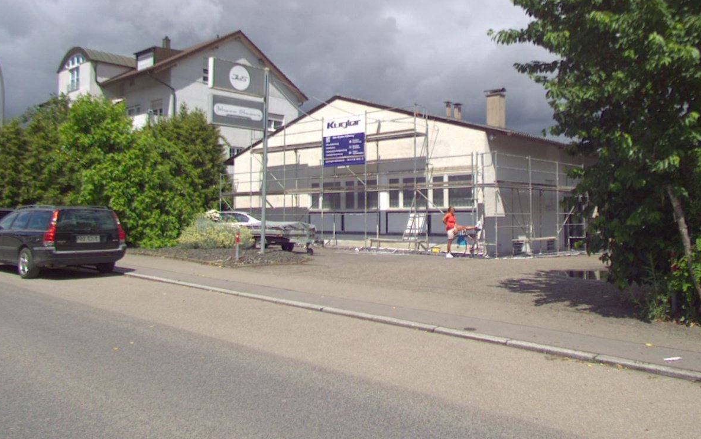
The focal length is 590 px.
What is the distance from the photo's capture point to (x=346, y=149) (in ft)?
79.7

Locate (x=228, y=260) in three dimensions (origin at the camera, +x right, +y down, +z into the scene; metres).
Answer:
(-3.02, 0.97, 14.88)

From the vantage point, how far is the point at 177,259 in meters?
15.9

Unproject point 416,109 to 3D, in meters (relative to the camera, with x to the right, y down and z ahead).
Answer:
(2.47, -3.99, 21.82)

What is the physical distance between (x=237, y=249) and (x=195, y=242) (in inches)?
106

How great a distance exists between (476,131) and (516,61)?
13086 mm

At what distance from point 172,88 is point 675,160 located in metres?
36.1

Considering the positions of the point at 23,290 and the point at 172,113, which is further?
the point at 172,113

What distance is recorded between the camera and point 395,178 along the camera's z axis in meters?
23.9

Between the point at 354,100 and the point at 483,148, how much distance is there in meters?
6.81

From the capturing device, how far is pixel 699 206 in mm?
6889

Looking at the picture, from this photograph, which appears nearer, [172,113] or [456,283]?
[456,283]

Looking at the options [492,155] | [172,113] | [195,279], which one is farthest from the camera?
[172,113]

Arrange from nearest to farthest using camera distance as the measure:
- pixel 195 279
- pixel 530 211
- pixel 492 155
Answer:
pixel 195 279 < pixel 492 155 < pixel 530 211

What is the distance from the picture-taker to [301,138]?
90.9ft

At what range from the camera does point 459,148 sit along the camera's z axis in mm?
21730

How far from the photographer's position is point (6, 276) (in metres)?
13.2

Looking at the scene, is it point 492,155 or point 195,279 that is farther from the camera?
point 492,155

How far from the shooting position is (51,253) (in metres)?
11.9

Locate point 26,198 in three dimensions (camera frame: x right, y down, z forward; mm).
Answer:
(-13267, -875, 24976)

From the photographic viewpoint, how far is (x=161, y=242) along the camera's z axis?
18.3 meters

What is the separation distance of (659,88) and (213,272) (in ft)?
32.0

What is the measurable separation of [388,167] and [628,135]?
54.8 feet
